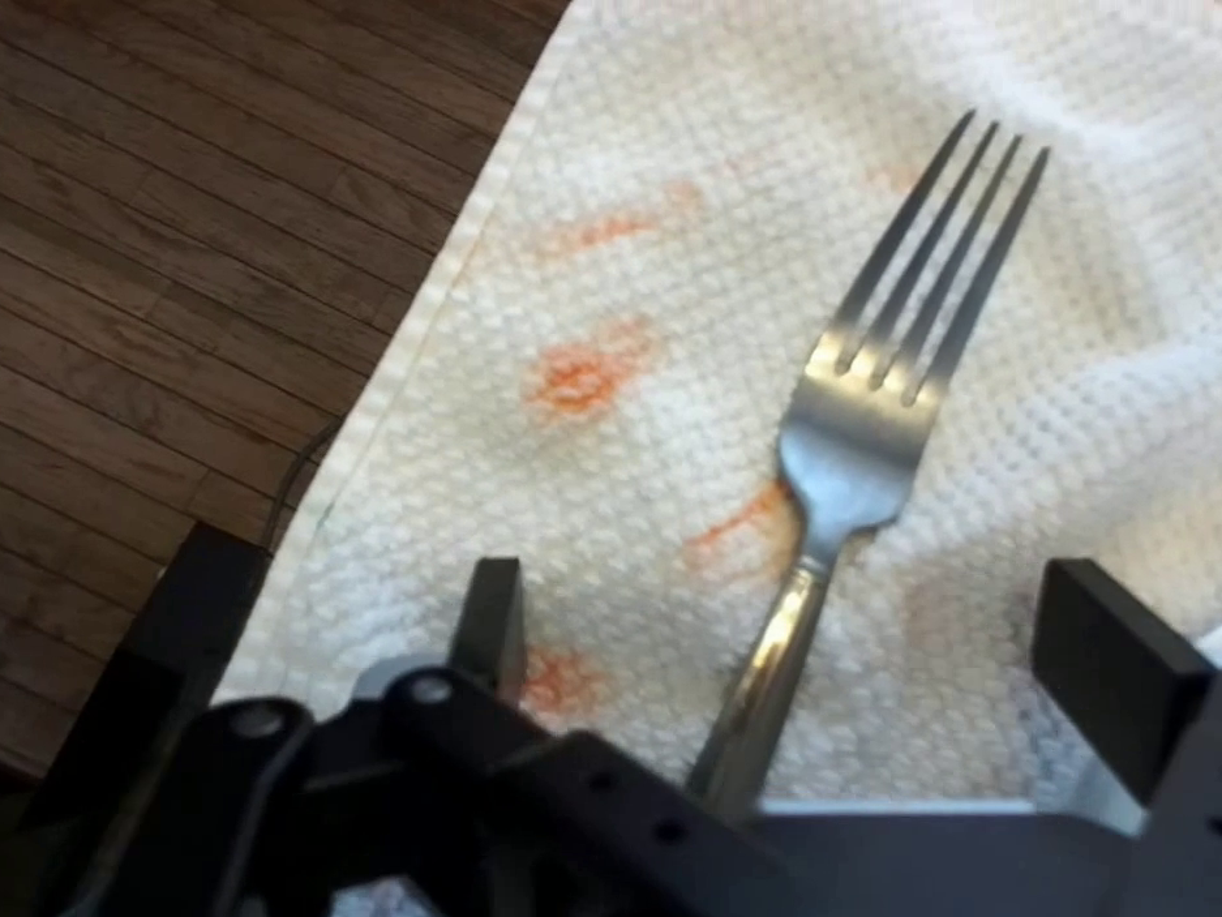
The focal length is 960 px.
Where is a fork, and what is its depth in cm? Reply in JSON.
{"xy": [867, 395], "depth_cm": 17.9}
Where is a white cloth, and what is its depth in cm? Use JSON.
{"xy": [1187, 421], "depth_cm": 18.1}
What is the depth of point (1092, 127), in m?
0.20
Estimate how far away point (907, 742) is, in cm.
16.9
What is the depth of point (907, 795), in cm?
16.7
